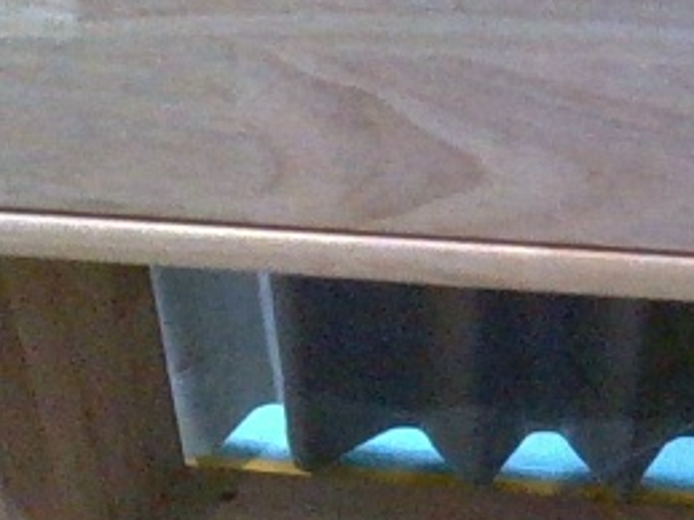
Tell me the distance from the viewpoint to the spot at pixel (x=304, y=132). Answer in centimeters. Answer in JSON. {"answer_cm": 41.7}
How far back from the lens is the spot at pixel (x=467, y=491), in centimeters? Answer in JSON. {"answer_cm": 88.4}
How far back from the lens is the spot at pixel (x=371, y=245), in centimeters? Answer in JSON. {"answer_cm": 42.9}
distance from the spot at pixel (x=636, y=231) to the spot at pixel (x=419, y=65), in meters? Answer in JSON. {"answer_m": 0.100}
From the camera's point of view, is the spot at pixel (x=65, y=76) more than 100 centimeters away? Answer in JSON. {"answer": false}
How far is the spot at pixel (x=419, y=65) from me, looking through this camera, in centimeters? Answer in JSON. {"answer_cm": 39.4}
